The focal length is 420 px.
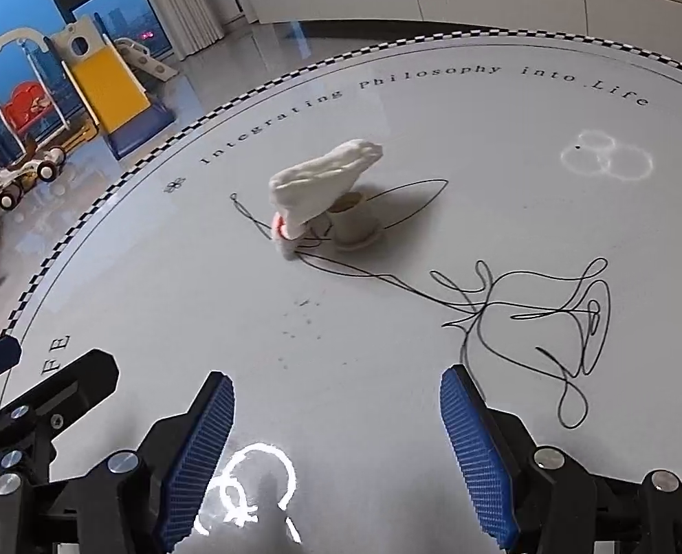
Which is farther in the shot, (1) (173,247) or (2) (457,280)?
(1) (173,247)

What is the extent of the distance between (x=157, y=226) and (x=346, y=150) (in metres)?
0.206

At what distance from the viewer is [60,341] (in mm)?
283

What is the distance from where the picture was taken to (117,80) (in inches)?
81.22

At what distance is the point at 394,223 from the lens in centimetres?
25.5

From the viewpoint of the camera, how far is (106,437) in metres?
0.208

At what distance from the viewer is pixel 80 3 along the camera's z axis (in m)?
2.354

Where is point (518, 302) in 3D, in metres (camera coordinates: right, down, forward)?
(0.086, 0.012, 0.191)

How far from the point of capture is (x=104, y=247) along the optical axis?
357 millimetres

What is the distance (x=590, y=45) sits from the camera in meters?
0.351

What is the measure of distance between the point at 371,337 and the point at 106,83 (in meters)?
2.609

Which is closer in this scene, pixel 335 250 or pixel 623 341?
pixel 623 341

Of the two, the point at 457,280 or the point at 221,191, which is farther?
the point at 221,191

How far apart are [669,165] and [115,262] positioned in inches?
17.20

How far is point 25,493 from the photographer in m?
0.058

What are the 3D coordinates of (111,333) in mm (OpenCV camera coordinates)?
(-164, 40, 268)

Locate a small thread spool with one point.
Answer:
(353, 221)

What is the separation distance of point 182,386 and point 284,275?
0.089 metres
